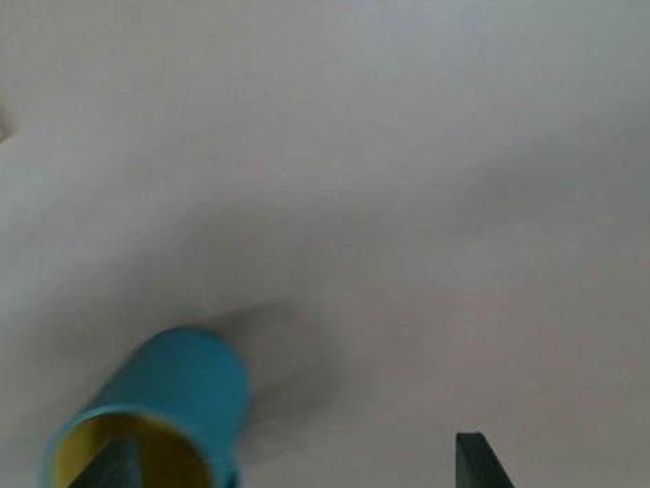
Estimate the real-world distance between the point at x=446, y=85 and the cup at x=185, y=387. Roughly is fine. Answer: 0.20 m
How far into the scene is the point at x=270, y=415, counting from the camera? Roughly is fine. Answer: 0.33 m
For the log: distance between the point at x=39, y=463 and the point at x=2, y=434? Roughly is fine. Answer: 0.03 m
Camera-to-point at x=431, y=394 range? Roughly is fine. Answer: 0.32 m
How far away does the cup at x=185, y=387 sit from the point where this was shot? Roughly is fine. Answer: 0.25 m
